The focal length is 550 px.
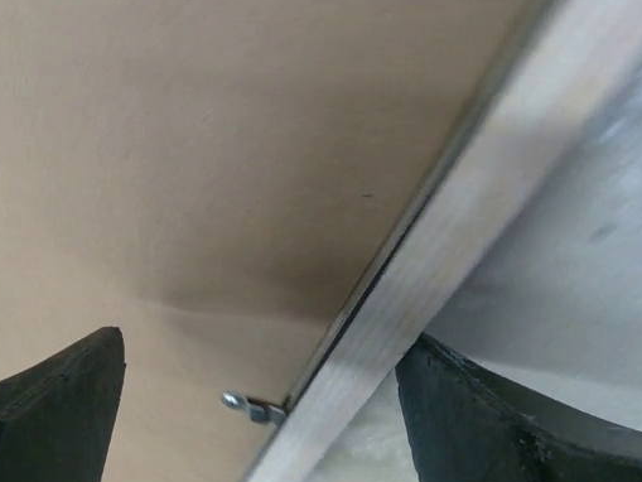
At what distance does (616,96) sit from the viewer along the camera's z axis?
0.361 feet

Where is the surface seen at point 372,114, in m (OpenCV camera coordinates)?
(0.011, -0.028, 0.121)

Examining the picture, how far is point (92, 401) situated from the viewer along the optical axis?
115 millimetres

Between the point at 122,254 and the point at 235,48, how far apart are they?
0.08m

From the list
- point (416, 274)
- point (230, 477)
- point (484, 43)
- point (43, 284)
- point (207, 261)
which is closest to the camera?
point (484, 43)

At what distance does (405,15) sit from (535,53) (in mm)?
25

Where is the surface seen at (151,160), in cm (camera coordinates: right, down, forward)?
(-4.6, -2.1, 14.3)

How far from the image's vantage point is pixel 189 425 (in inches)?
7.93

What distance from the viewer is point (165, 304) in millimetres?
171

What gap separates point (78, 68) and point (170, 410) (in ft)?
0.41

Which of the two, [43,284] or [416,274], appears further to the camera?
[43,284]

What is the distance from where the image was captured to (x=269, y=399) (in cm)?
18.1

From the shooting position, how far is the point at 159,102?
13.4 centimetres

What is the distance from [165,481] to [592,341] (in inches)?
6.99

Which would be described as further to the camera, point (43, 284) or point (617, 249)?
point (43, 284)

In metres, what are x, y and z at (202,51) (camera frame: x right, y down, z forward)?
(-0.027, -0.044, 0.124)

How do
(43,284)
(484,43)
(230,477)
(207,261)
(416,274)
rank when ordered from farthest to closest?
(230,477) → (43,284) → (207,261) → (416,274) → (484,43)

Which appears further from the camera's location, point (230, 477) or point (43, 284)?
point (230, 477)

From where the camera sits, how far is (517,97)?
0.11 meters

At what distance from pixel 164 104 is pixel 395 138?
57 mm

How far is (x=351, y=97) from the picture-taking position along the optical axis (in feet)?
0.39

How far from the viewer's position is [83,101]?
139 millimetres

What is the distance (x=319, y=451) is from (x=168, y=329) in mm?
63
